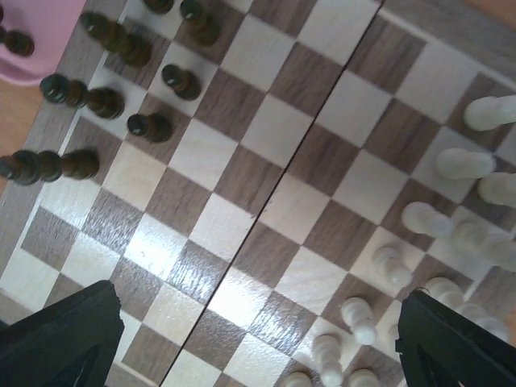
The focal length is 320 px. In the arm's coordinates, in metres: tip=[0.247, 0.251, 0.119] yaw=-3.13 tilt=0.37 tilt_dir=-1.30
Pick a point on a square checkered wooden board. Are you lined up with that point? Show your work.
Square checkered wooden board: pixel (234, 233)
Spot straight below the gripper: (277, 240)
Error right in the image ≈ -0.024 m
Error up in the image ≈ 0.003 m
Image right, in the arm's axes = (cos(yaw), sin(yaw)) = (cos(-3.13), sin(-3.13)) = (-1.000, -0.012)
Image up, in the arm's axes = (-sin(yaw), cos(yaw)) = (0.012, -1.000)
Move = error right × image right + error up × image up = -0.024 × (-1.000, -0.012) + 0.003 × (0.012, -1.000) = (0.024, -0.003) m
Target = tip + move = (0.247, 0.251) + (0.024, -0.003) = (0.271, 0.248) m
Distance to move = √(0.024² + (-0.003)²) = 0.024 m
Lined up (within 0.02 m)? 0.024 ≥ 0.02, so no
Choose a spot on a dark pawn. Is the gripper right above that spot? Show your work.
Dark pawn: pixel (105, 101)
Spot straight below the gripper: (277, 240)
Error right in the image ≈ -0.088 m
Error up in the image ≈ 0.074 m
Image right, in the arm's axes = (cos(yaw), sin(yaw)) = (cos(-3.13), sin(-3.13)) = (-1.000, -0.012)
Image up, in the arm's axes = (-sin(yaw), cos(yaw)) = (0.012, -1.000)
Move = error right × image right + error up × image up = -0.088 × (-1.000, -0.012) + 0.074 × (0.012, -1.000) = (0.089, -0.073) m
Target = tip + move = (0.247, 0.251) + (0.089, -0.073) = (0.336, 0.178) m
Distance to move = √(0.089² + (-0.073)²) = 0.115 m
Lined up (within 0.02 m)? 0.115 ≥ 0.02, so no
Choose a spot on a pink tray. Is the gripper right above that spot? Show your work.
Pink tray: pixel (49, 20)
Spot straight below the gripper: (277, 240)
Error right in the image ≈ -0.147 m
Error up in the image ≈ 0.132 m
Image right, in the arm's axes = (cos(yaw), sin(yaw)) = (cos(-3.13), sin(-3.13)) = (-1.000, -0.012)
Image up, in the arm's axes = (-sin(yaw), cos(yaw)) = (0.012, -1.000)
Move = error right × image right + error up × image up = -0.147 × (-1.000, -0.012) + 0.132 × (0.012, -1.000) = (0.149, -0.130) m
Target = tip + move = (0.247, 0.251) + (0.149, -0.130) = (0.396, 0.121) m
Distance to move = √(0.149² + (-0.130)²) = 0.198 m
Lined up (within 0.02 m)? 0.198 ≥ 0.02, so no
